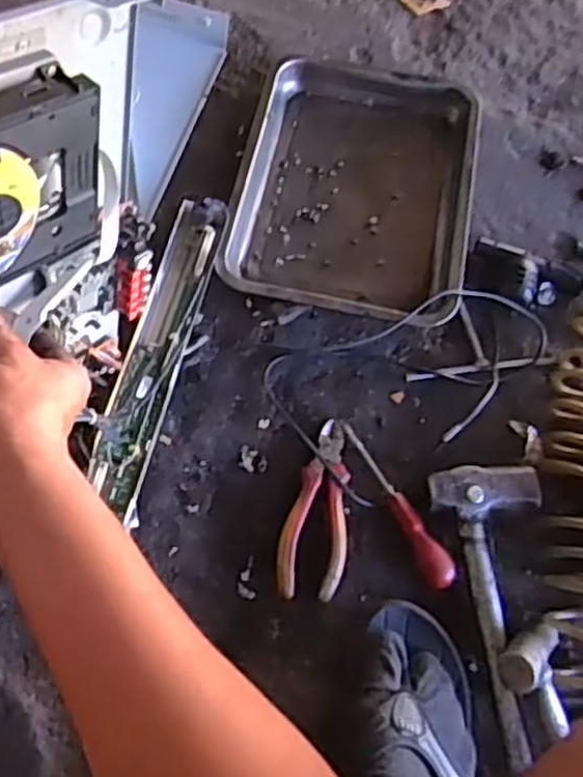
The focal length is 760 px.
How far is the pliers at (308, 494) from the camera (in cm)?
74.5
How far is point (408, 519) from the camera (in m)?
0.734
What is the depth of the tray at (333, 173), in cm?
90.5
